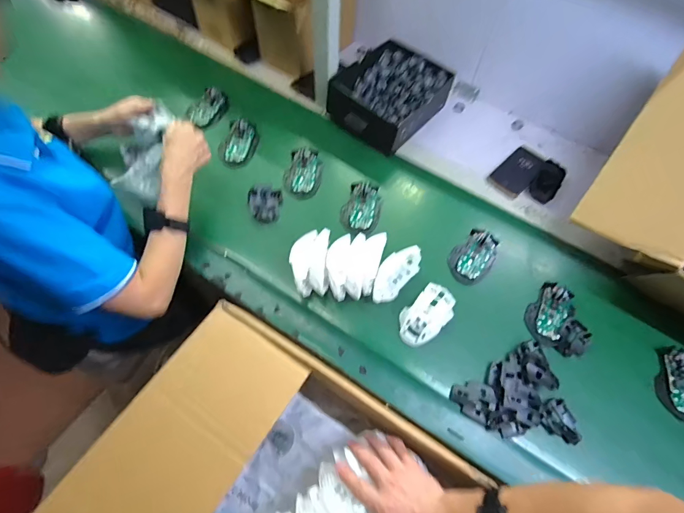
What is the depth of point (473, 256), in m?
0.671
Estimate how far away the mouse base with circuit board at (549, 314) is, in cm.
64.5
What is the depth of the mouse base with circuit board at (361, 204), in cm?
73.0
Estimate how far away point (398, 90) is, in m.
0.787
